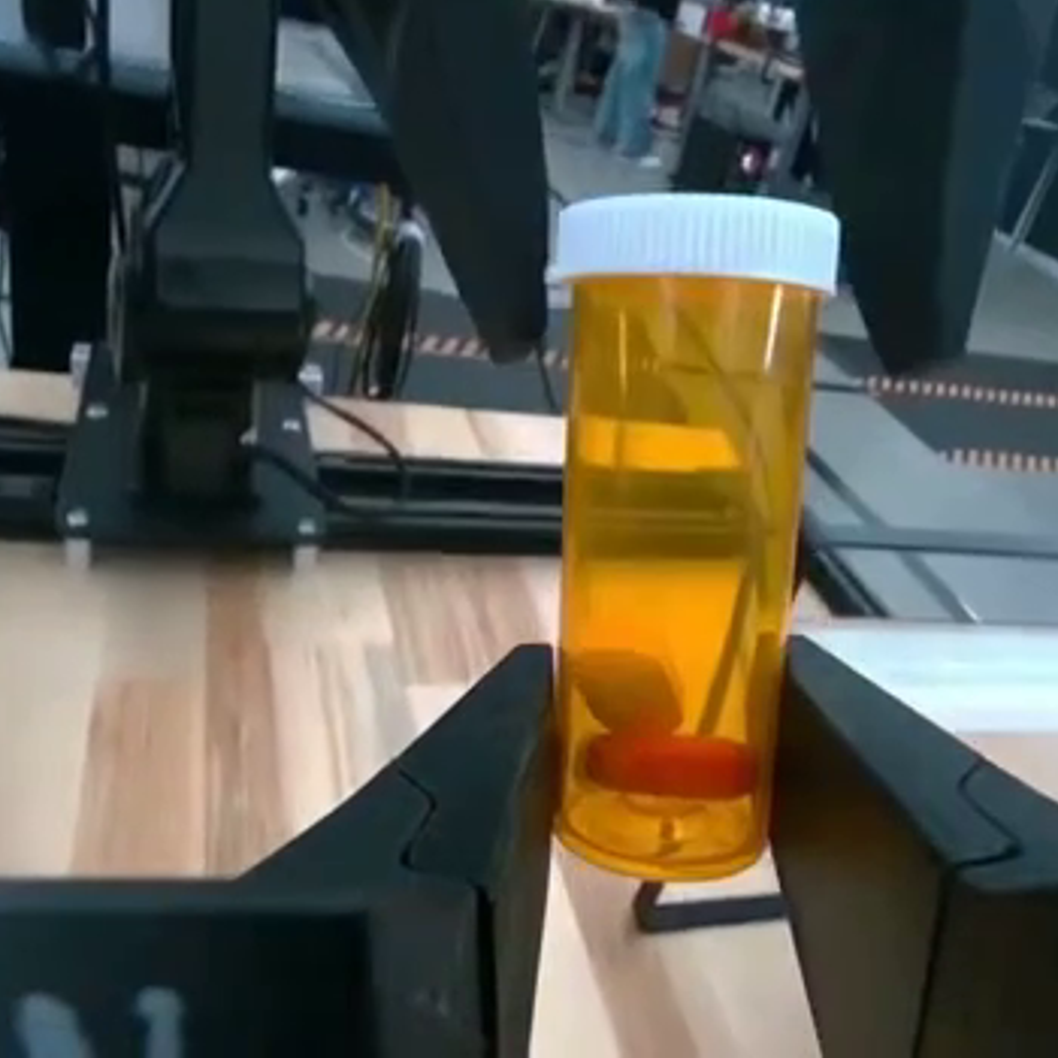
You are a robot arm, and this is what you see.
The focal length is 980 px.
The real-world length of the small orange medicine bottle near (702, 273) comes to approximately 6 cm.
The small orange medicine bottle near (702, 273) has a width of 2 cm.
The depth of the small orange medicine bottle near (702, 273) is 9 cm.
